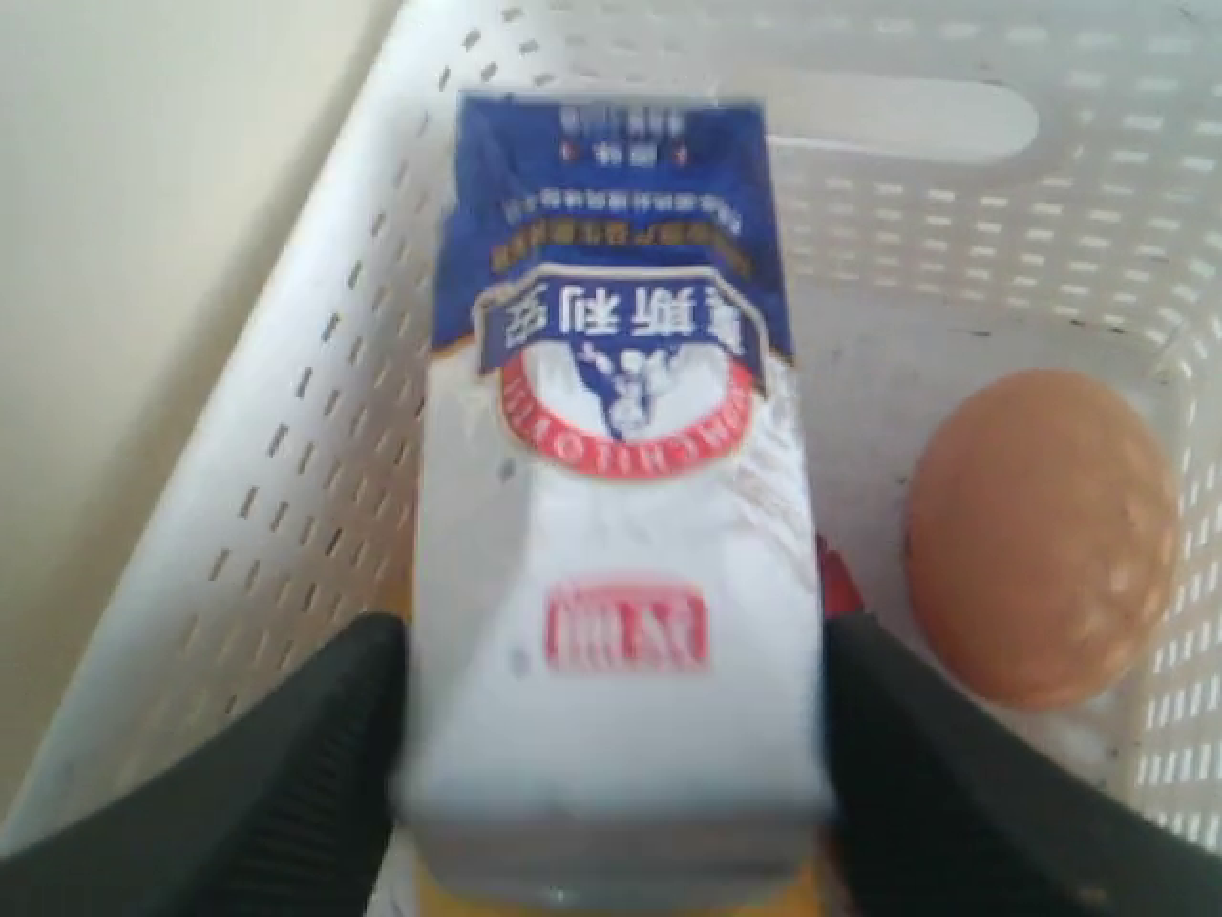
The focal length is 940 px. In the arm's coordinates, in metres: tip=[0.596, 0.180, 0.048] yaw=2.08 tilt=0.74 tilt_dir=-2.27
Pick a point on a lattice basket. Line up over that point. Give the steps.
Lattice basket: at (287, 497)
Going straight down, the gripper lands at: (619, 686)
Offset right in the image ~ -0.056 m
Offset up in the image ~ 0.029 m
Image right, in the arm's axes = (cos(yaw), sin(yaw)) = (cos(2.08), sin(2.08)) = (-0.487, 0.873)
Image up, in the arm's axes = (-sin(yaw), cos(yaw)) = (-0.873, -0.487)
Move = offset right * image right + offset up * image up = -0.056 * (-0.487, 0.873) + 0.029 * (-0.873, -0.487) = (0.002, -0.063) m
Goal = tip + move = (0.596, 0.180) + (0.002, -0.063) = (0.598, 0.117) m
Distance to move = sqrt(0.002**2 + (-0.063)**2) = 0.063 m
Already lined up (within 0.02 m)? 0.063 >= 0.02, so no
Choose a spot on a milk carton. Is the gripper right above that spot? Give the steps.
Milk carton: at (611, 440)
Going straight down, the gripper lands at: (619, 686)
Offset right in the image ~ 0.005 m
Offset up in the image ~ 0.026 m
Image right, in the arm's axes = (cos(yaw), sin(yaw)) = (cos(2.08), sin(2.08)) = (-0.487, 0.873)
Image up, in the arm's axes = (-sin(yaw), cos(yaw)) = (-0.873, -0.487)
Move = offset right * image right + offset up * image up = 0.005 * (-0.487, 0.873) + 0.026 * (-0.873, -0.487) = (-0.025, -0.008) m
Goal = tip + move = (0.596, 0.180) + (-0.025, -0.008) = (0.571, 0.172) m
Distance to move = sqrt((-0.025)**2 + (-0.008)**2) = 0.026 m
Lined up (within 0.02 m)? 0.026 >= 0.02, so no
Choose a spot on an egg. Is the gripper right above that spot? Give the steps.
Egg: at (1041, 535)
Going straight down, the gripper lands at: (619, 686)
Offset right in the image ~ 0.057 m
Offset up in the image ~ 0.024 m
Image right, in the arm's axes = (cos(yaw), sin(yaw)) = (cos(2.08), sin(2.08)) = (-0.487, 0.873)
Image up, in the arm's axes = (-sin(yaw), cos(yaw)) = (-0.873, -0.487)
Move = offset right * image right + offset up * image up = 0.057 * (-0.487, 0.873) + 0.024 * (-0.873, -0.487) = (-0.049, 0.038) m
Goal = tip + move = (0.596, 0.180) + (-0.049, 0.038) = (0.547, 0.218) m
Distance to move = sqrt((-0.049)**2 + 0.038**2) = 0.062 m
Lined up (within 0.02 m)? 0.062 >= 0.02, so no
